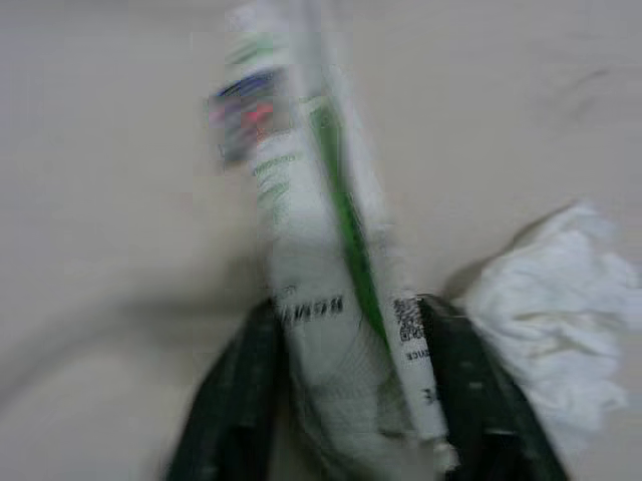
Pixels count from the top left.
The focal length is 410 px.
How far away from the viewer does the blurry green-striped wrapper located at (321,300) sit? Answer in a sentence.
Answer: Looking through the camera, the blurry green-striped wrapper located at (321,300) is about 0.086 m away.
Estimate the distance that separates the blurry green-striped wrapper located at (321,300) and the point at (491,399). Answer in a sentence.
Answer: The estimated distance from the point at (491,399) to the blurry green-striped wrapper located at (321,300) is 0.036 m.
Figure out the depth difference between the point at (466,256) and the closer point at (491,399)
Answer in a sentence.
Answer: The difference in camera distance, the point at (466,256) minus the point at (491,399), is 0.040 m.
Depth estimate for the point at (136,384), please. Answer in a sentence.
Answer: The depth of the point at (136,384) is 0.096 m.
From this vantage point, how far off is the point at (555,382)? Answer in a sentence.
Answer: Relative to the camera, the point at (555,382) sits at a depth of 0.095 m.
